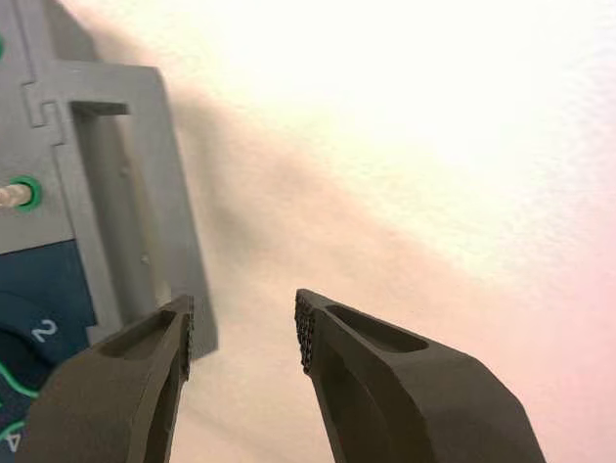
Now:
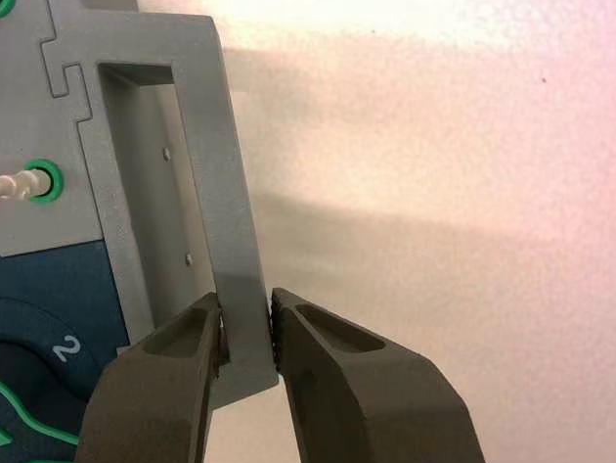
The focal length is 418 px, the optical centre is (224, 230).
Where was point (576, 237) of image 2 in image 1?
hidden
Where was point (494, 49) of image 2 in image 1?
[404, 275]
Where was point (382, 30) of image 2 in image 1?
[339, 230]
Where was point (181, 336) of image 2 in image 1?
on the gripper
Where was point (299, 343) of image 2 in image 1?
on the gripper
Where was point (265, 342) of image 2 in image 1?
moved
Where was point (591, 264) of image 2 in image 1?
hidden
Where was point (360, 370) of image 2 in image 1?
on the gripper
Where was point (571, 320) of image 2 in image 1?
out of view
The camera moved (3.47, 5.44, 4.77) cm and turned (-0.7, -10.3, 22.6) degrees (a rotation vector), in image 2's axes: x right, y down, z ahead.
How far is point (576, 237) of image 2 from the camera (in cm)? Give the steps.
Same point in image 1: hidden, so can't triangulate
Estimated depth ≈ 20.0 cm
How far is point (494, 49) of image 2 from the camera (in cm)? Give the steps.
Same point in image 1: (404, 275)
Lens distortion: small
With the camera's turn undone = (404, 275) rotated by (0.7, 10.3, -22.6) degrees = (503, 179)
Shift in y = 179 − 49 = 130 px
Pixels from centre = 179 − 230 = -51 px
Depth = (focal length × move down − pixels from centre × move ahead) ÷ shift = (418 × 5.44 − (-51) × 4.77) ÷ 130 = (2273.92 − (-243.27)) ÷ 130 = 2517.19 ÷ 130 = 19.4 cm
